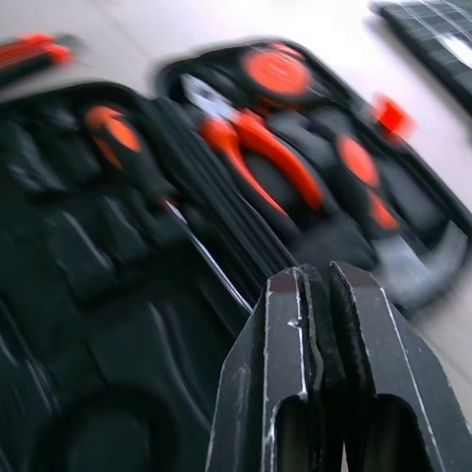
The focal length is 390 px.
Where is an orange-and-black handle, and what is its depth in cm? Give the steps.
Location: (121, 145)
Edge pixels: (112, 165), (146, 143)
Apparent size = sqrt((146 - 112)**2 + (165 - 143)**2) = 40 px
Real size ~ 2.5 cm
Depth = focal length * real size / apparent size = 390 * 2.5 / 40 = 24.4 cm
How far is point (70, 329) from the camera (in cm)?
19.5
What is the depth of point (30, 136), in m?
0.24
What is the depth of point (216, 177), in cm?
23.8
